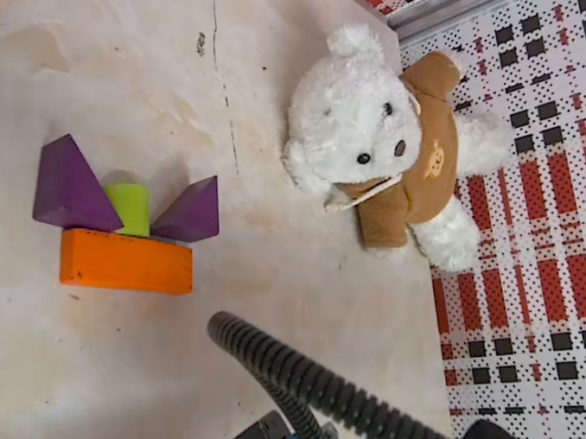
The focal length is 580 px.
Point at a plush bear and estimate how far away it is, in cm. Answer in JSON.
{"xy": [382, 148], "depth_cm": 51.4}
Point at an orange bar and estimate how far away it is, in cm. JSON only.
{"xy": [105, 259], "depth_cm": 34.4}
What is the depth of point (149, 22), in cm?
43.4
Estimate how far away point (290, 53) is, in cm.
57.8
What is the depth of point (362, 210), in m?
0.60
